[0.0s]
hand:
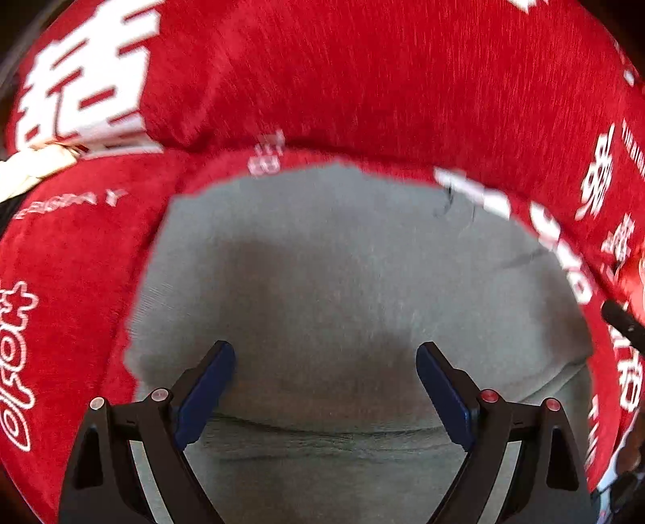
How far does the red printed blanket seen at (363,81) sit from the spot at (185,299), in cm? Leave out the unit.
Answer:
23.8
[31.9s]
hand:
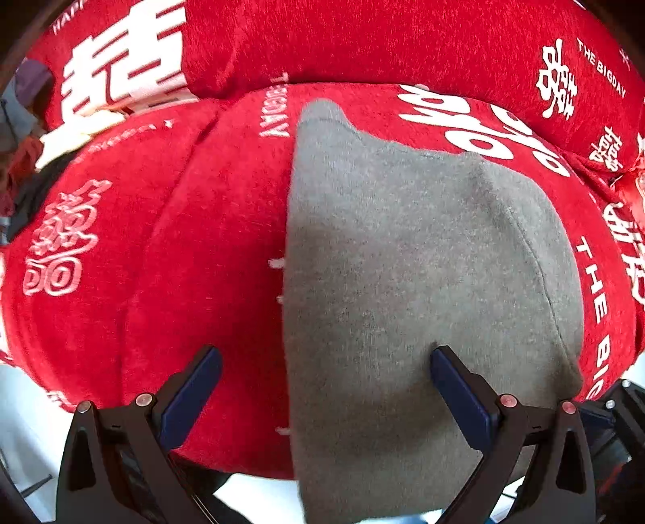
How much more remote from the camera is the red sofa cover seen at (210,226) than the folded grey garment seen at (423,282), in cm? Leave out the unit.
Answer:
7.0
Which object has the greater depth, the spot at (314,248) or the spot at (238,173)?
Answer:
spot at (238,173)
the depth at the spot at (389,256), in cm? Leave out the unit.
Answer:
11.8
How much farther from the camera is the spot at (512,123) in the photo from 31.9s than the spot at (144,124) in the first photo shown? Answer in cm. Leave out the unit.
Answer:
10.3
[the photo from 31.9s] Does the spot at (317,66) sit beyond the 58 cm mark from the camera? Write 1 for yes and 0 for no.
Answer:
0
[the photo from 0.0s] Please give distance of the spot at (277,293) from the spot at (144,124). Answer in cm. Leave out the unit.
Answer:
26.9
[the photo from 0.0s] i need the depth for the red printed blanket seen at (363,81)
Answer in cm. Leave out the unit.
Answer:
18.3
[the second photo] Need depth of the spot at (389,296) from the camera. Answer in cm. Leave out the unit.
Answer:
11.0
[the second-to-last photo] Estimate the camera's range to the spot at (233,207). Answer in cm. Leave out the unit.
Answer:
18.6
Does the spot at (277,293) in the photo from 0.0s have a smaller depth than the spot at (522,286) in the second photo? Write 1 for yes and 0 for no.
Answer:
0
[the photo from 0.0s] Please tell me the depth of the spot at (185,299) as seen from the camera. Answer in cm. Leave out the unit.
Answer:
13.9
